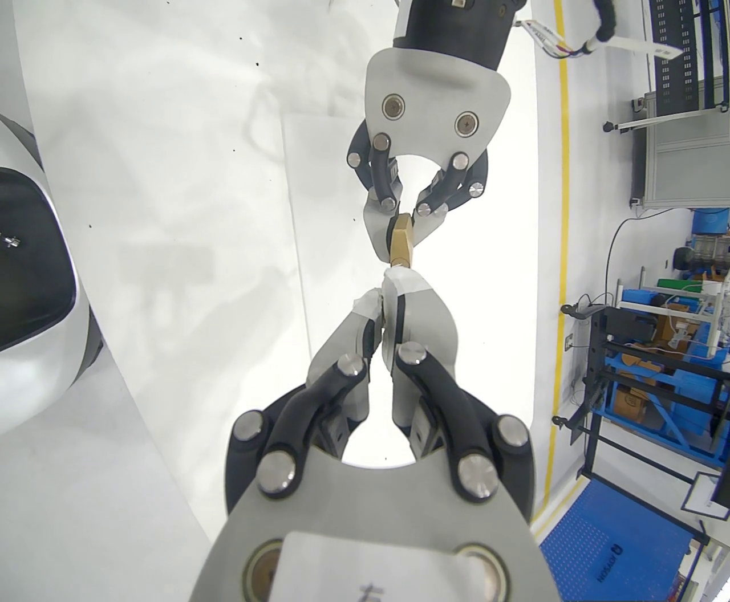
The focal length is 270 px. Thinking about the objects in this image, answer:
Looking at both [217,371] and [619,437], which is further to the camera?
[619,437]

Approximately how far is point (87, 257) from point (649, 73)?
4.256m

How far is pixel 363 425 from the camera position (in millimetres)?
344

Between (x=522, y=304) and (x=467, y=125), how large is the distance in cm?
41.1

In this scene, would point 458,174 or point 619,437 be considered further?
point 619,437

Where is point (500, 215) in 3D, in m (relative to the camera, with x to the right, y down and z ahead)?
(0.196, -0.104, 0.402)

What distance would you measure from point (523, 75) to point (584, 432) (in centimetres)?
312.3

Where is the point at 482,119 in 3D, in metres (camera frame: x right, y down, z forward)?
(0.057, -0.083, 0.134)

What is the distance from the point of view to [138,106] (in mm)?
194

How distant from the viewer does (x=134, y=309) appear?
21.6 cm

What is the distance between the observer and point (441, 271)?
36.1cm

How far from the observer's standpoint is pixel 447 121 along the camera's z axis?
0.135 m

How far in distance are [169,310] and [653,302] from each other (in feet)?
11.703

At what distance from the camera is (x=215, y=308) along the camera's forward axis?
0.244 m

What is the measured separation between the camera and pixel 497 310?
434 millimetres

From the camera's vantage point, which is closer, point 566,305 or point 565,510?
point 566,305

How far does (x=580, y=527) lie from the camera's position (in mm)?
2248
